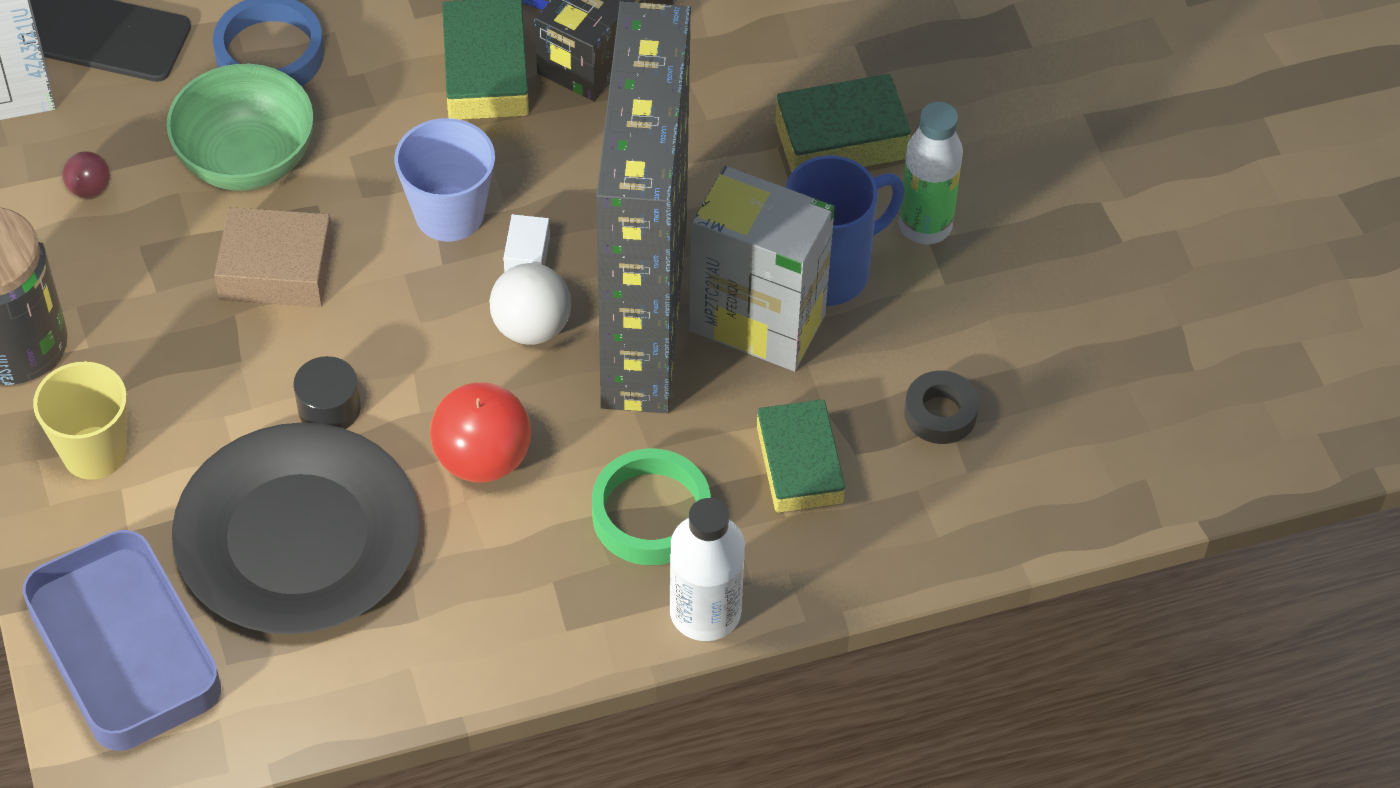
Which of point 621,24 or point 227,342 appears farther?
point 227,342

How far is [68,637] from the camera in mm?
2358

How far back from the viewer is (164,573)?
2.362 meters

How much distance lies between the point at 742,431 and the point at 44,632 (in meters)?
0.574

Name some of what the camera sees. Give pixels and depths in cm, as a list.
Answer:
- sponge (844, 122): 260.4 cm
- box (759, 267): 241.3 cm

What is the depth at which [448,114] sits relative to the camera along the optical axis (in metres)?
2.644

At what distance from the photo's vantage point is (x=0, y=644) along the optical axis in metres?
3.183

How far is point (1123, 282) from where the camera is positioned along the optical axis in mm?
2564

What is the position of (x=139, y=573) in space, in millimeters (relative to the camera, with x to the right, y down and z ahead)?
(-439, 141, 2391)

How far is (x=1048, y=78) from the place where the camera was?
8.811ft

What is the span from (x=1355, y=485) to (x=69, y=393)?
1.031m

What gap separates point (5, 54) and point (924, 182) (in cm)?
78.1

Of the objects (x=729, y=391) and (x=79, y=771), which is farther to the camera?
(x=729, y=391)

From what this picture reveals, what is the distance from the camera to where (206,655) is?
233.5 cm

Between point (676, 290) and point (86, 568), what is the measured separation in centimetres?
51.8

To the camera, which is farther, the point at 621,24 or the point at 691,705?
the point at 691,705

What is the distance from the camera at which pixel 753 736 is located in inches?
123.51

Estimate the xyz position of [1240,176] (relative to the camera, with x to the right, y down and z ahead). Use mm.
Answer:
(465, -187, 2629)
